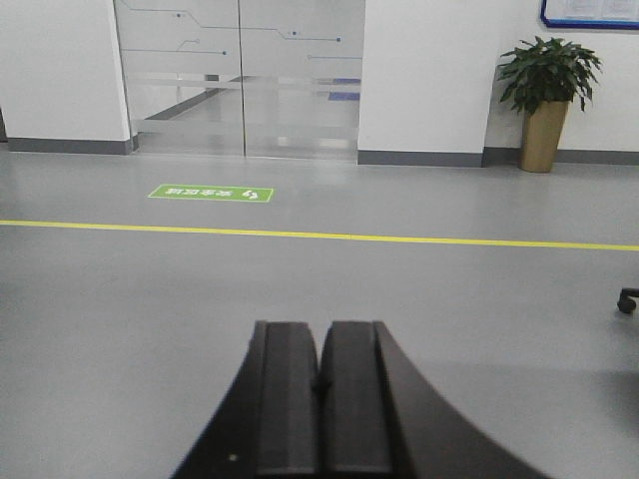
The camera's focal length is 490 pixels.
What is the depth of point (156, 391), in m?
1.442
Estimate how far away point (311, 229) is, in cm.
259.8
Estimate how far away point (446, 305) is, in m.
1.903
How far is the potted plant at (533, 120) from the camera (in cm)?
338.2
